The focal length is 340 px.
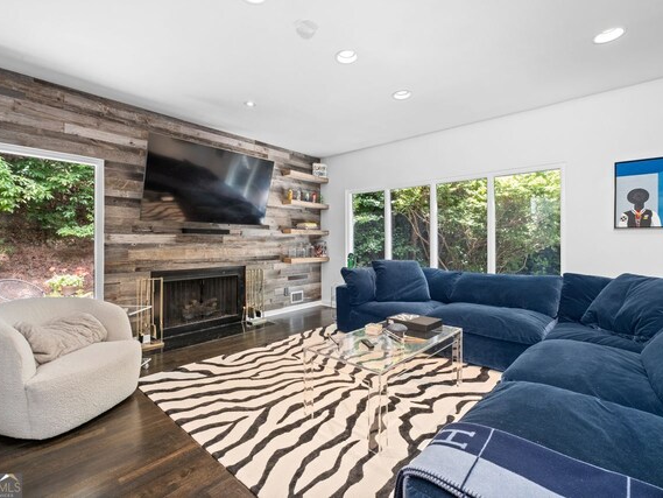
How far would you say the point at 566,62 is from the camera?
283 centimetres

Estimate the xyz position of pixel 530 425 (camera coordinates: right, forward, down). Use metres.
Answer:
(0.69, 1.20, 0.61)

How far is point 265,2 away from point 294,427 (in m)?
2.57

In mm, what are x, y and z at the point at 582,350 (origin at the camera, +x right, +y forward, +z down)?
(1436, 2003, 583)

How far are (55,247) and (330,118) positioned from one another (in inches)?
124

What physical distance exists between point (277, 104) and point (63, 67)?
73.0 inches

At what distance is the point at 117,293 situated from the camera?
349cm

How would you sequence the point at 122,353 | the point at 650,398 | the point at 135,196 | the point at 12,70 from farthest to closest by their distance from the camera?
the point at 135,196 > the point at 12,70 > the point at 122,353 > the point at 650,398

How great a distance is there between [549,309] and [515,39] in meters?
2.26

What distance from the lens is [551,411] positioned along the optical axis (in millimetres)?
1293

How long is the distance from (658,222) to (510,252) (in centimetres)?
127

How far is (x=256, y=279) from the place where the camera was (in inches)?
190

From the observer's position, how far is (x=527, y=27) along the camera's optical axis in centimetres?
236

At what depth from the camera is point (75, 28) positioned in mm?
2275

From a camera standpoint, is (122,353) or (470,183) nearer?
(122,353)

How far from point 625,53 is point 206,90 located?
11.5ft

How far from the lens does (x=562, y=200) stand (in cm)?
368

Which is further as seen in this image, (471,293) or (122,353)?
(471,293)

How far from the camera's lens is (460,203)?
175 inches

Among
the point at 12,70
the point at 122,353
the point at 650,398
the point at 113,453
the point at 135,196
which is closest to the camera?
the point at 650,398

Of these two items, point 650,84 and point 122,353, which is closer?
point 122,353

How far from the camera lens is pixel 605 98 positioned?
3.40 m

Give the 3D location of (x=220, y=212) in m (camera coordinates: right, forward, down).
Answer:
(-1.39, 4.21, -0.45)
